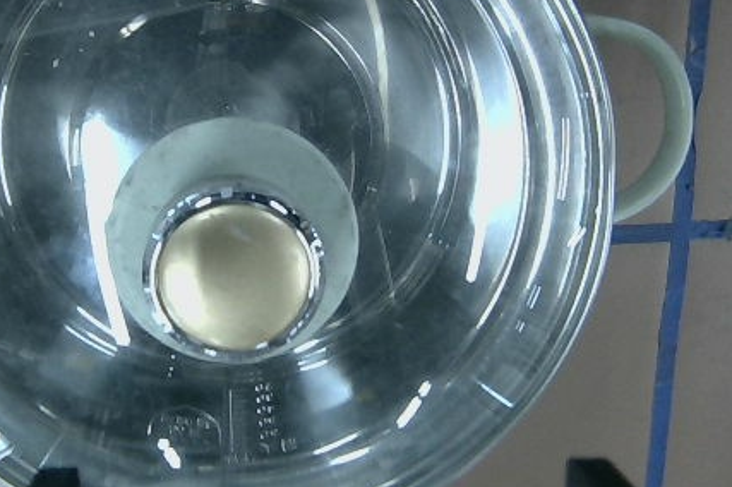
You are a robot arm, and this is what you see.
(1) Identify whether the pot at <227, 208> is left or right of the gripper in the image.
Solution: left
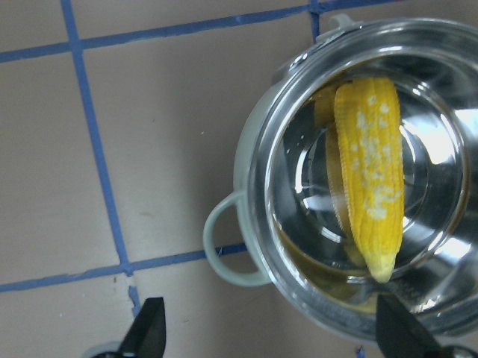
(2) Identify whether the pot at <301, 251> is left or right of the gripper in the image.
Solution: right
